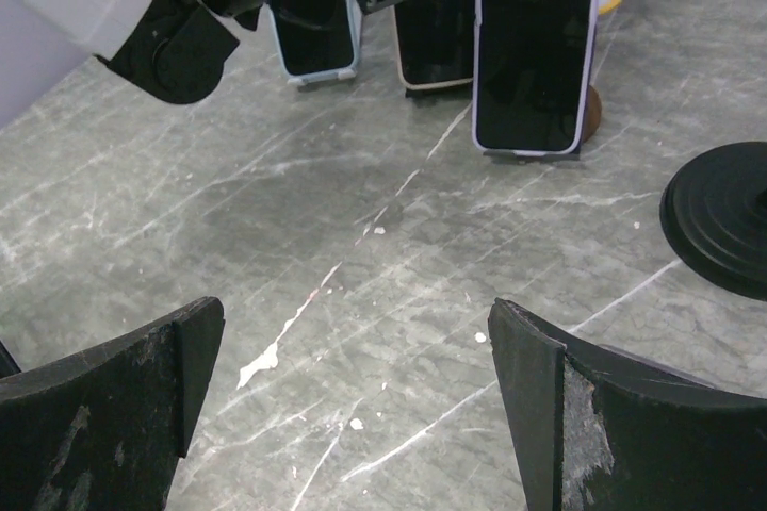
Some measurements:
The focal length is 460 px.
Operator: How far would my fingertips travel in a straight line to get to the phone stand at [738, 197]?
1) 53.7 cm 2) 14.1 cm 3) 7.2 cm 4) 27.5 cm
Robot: 4
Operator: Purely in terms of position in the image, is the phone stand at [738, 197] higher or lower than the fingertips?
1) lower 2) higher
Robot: 2
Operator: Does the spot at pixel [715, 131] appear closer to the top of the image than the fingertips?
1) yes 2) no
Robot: 1
